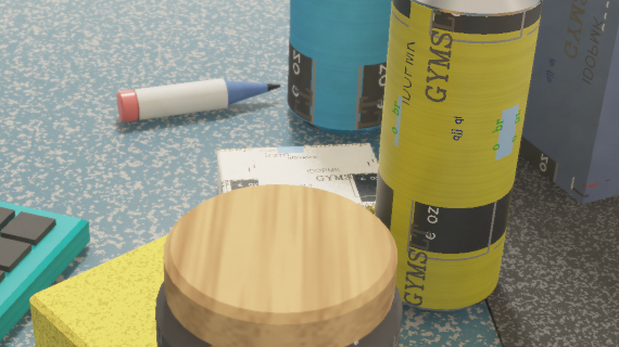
Of the can at <454, 121> and the marker at <185, 98>, which one is farther from the camera? Use a full sentence. Out of the marker at <185, 98> and the can at <454, 121>, the one further from the camera is the marker.
Which lies at a shorter distance from the camera: the surface at <573, 171> or the surface at <62, 288>? Use a full sentence. Comparing how far the surface at <573, 171> and the surface at <62, 288> are from the camera, the nearer is the surface at <62, 288>.
Say the depth of the surface at <217, 222>. Round it. Tell me briefly. The surface at <217, 222> is at a depth of 0.28 m.
Can you tell how far the surface at <615, 193> is from the camera? Round it. Use a full sentence. Seen from the camera, the surface at <615, 193> lies at a depth of 0.48 m.
Which of these is closer to the viewer: the surface at <86, 321> or the surface at <352, 75>? Use a full sentence. Between the surface at <86, 321> and the surface at <352, 75>, the one that comes first in depth is the surface at <86, 321>.
what is distance between the surface at <62, 288> and the surface at <86, 321>
Round it. Use a full sentence. A straight line from the surface at <62, 288> to the surface at <86, 321> would be 0.02 m long.
